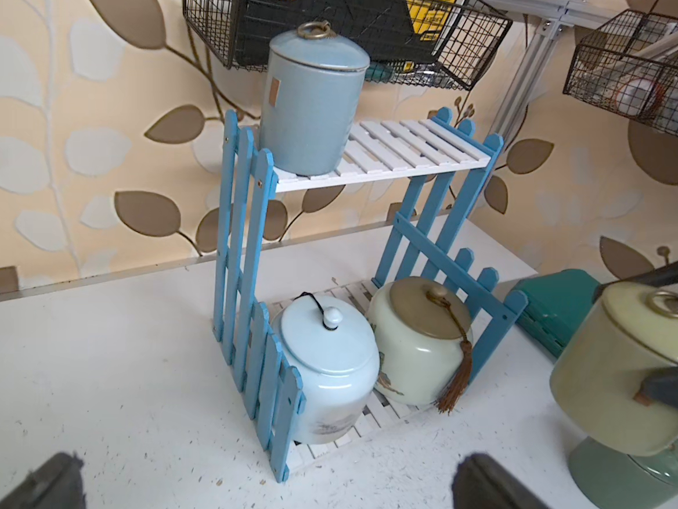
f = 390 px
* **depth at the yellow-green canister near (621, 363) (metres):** 0.29
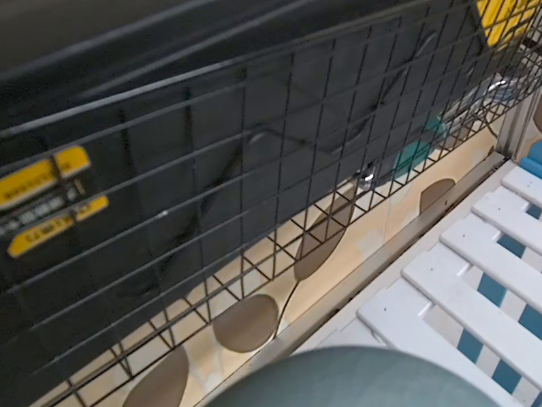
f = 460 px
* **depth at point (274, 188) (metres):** 0.13
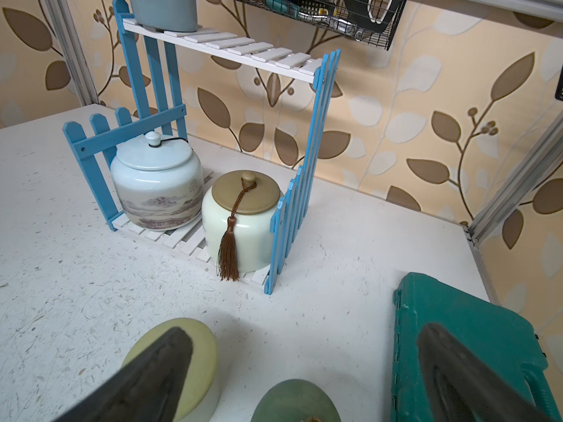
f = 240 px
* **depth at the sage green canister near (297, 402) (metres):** 0.21
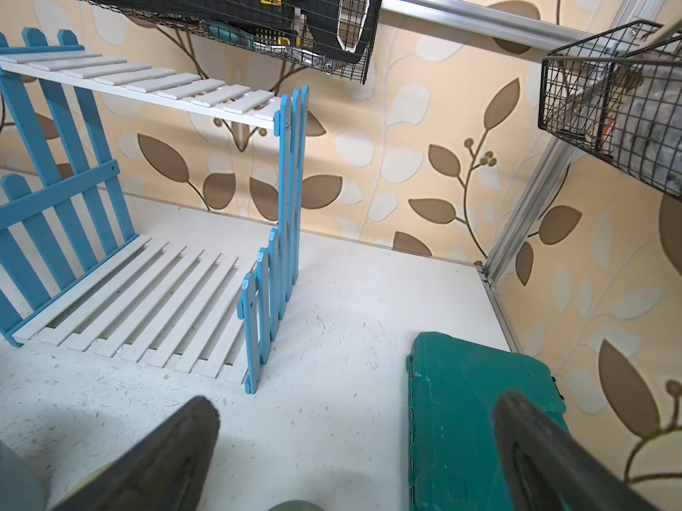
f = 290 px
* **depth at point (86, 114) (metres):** 0.39
